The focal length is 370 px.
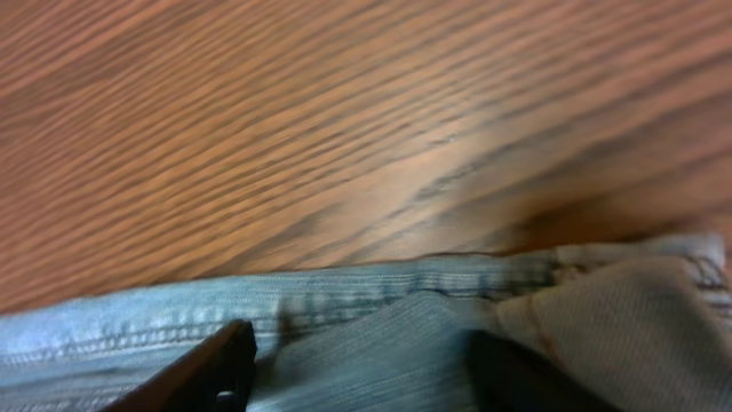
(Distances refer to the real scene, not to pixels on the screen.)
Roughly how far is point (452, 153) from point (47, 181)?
15.9 cm

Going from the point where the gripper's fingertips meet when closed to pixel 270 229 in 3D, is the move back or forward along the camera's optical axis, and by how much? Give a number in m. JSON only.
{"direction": "forward", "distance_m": 0.024}

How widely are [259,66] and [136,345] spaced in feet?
0.327

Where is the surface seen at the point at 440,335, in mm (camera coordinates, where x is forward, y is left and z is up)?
(91, -19, -32)

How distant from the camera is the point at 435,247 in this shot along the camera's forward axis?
10.3 centimetres

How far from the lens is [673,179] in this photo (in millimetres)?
87

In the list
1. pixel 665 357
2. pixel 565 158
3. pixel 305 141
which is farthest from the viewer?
pixel 305 141

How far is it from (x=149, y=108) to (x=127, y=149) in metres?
0.018

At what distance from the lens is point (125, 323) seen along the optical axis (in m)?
0.124

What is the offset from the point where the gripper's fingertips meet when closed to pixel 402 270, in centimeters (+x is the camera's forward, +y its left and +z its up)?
(1.0, -1.1, 1.6)

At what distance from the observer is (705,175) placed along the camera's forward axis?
0.086 meters

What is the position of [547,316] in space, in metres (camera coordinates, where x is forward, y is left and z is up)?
(0.081, -0.041, -0.025)

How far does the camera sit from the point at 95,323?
128 mm

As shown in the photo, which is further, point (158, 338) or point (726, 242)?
point (158, 338)

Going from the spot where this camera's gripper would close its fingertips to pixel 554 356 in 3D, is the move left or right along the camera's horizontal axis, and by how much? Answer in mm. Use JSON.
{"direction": "right", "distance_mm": 42}

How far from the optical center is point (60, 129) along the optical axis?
0.480 feet

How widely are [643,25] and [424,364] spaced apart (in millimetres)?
99

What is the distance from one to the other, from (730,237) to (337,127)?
10.0 centimetres

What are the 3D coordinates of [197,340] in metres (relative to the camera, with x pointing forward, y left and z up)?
(0.114, 0.051, -0.042)

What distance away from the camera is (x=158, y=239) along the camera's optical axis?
131mm

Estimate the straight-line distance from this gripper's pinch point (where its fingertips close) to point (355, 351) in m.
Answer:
0.005

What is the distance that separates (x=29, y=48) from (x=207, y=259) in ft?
0.400

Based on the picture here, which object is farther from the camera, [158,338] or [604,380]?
[158,338]

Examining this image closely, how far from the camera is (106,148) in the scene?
0.139m

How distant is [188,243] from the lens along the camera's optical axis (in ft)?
0.418

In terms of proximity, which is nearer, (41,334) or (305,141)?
(305,141)

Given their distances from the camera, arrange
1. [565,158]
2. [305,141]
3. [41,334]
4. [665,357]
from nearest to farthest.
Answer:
[665,357], [565,158], [305,141], [41,334]
